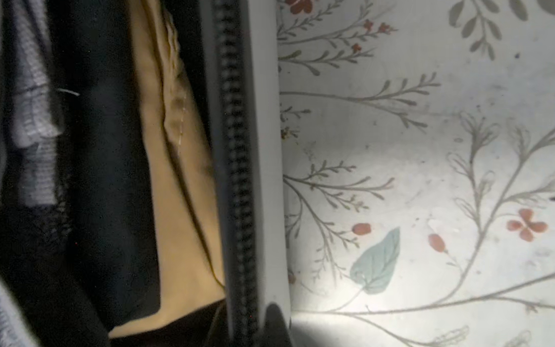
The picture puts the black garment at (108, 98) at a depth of 10.9 centimetres.
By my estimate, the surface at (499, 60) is 13.6 centimetres from the camera.
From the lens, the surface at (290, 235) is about 17.4 centimetres away.
